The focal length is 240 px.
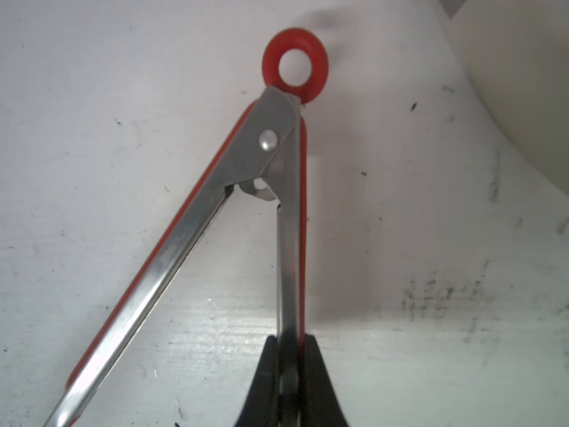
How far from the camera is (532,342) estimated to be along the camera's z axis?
10.7 cm

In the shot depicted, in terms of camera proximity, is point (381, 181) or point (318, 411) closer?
point (318, 411)

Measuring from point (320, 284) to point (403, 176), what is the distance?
0.060 metres

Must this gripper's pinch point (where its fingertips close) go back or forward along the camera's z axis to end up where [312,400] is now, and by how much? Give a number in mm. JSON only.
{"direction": "back", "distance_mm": 32}

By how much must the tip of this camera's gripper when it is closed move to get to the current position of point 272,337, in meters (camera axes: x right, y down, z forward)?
(-0.007, -0.005, -0.003)

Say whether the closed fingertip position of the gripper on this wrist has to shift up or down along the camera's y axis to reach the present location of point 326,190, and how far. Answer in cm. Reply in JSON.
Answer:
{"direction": "up", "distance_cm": 6.0}

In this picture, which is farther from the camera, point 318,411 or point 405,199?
point 405,199

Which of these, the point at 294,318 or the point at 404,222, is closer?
the point at 294,318

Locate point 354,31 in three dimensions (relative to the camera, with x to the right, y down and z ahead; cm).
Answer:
(3.1, -7.4, 10.3)

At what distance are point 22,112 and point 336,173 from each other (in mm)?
166

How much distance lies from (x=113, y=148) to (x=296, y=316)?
0.118 m

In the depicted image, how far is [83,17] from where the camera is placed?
0.386ft

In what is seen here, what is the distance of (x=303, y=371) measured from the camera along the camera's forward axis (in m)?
0.076

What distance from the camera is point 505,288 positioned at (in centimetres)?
10.6

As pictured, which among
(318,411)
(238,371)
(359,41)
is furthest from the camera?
(238,371)

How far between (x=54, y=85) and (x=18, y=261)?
0.306ft

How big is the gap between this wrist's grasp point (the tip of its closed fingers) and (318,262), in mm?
37

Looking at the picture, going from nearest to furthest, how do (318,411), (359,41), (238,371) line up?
1. (318,411)
2. (359,41)
3. (238,371)

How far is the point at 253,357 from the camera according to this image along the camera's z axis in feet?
0.411

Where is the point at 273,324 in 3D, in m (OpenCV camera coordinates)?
(-0.005, 0.052, 0.122)

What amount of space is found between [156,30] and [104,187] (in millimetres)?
76

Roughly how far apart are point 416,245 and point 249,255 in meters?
0.078

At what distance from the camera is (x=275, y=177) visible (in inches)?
2.98

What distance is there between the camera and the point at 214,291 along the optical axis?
124 mm

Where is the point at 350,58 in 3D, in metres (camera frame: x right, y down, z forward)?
(0.029, -0.064, 0.104)

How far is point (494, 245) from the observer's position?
0.105 metres

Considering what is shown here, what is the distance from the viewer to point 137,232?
0.125 meters
